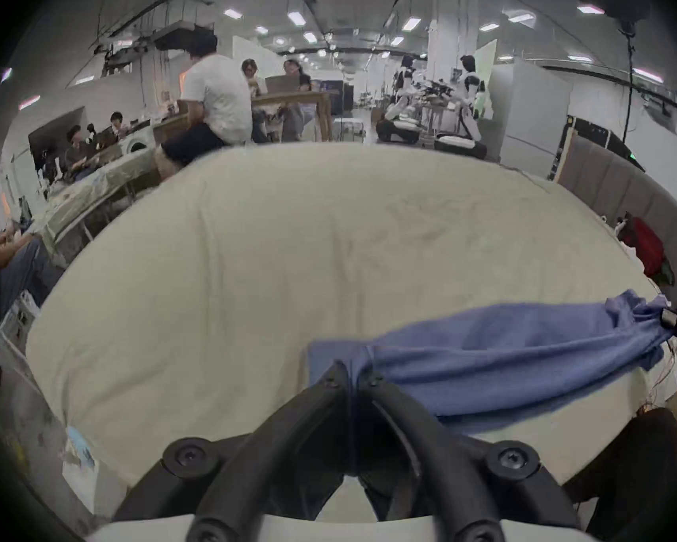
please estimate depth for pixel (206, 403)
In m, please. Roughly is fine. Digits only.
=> 0.16
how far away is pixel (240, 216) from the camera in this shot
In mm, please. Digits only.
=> 411
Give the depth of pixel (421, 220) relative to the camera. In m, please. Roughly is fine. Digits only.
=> 0.40
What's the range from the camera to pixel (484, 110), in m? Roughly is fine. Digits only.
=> 2.33
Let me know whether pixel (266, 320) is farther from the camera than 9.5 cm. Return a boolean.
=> True
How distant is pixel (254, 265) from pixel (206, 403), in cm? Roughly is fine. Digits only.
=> 19
